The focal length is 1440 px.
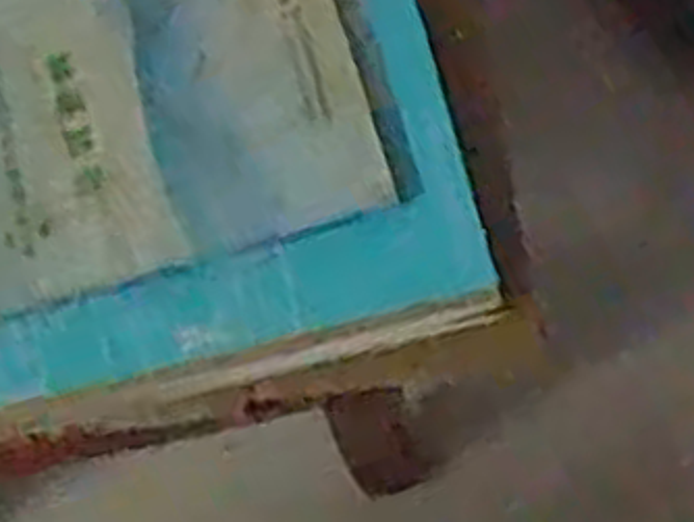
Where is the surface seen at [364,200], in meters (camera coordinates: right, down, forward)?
(0.007, -0.023, 0.554)

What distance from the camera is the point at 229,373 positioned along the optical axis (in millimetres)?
546

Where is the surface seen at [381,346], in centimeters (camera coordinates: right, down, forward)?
(1.3, 3.3, 55.1)

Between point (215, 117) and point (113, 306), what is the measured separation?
8.3 cm

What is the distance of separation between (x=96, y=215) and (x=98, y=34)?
0.239 ft

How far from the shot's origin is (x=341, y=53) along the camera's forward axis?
1.879ft

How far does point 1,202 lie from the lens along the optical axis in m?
0.553

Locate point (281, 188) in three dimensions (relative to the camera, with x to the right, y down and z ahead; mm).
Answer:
(-25, -28, 550)

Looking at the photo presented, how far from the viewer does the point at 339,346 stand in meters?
0.547

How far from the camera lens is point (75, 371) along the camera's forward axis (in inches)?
21.08

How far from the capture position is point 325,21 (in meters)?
0.575

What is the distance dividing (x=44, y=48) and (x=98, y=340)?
4.67 inches

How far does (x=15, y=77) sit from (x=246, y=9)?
0.312 ft

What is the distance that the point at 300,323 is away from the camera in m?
0.540

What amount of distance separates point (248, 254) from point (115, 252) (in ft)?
0.167

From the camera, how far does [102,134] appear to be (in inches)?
22.07

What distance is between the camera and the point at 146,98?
554 mm

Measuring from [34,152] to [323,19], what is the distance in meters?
0.126
